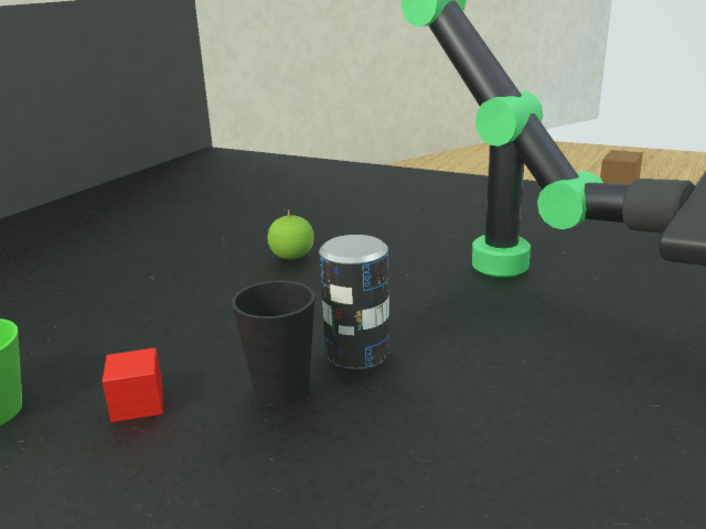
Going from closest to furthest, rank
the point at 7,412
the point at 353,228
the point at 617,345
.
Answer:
the point at 7,412, the point at 617,345, the point at 353,228

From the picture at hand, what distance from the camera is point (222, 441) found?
558mm

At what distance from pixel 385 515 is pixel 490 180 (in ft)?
1.527

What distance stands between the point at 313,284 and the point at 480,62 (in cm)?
33.5

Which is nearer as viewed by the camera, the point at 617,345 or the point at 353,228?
the point at 617,345

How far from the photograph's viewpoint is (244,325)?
568 mm

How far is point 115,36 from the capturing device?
4.203 feet

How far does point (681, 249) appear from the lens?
2.092 feet

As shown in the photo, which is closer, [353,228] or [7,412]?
[7,412]

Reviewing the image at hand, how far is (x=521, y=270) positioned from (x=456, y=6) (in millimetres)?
332

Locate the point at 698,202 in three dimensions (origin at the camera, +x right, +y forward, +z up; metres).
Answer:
(0.338, 0.666, 0.061)

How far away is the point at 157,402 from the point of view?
588mm

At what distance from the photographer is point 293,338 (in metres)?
0.572

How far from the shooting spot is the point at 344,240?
645mm

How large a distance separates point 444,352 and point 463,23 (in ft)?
1.288

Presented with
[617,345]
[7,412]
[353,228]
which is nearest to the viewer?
[7,412]

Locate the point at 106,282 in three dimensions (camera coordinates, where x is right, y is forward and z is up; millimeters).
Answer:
(-333, 867, -25)

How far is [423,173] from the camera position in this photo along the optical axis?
4.214ft

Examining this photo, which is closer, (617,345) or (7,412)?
(7,412)

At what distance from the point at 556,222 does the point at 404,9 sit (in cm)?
31.7

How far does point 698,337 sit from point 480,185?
562mm

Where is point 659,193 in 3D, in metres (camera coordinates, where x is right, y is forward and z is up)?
(0.310, 0.687, 0.072)

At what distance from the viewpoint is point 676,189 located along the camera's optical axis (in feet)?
2.225
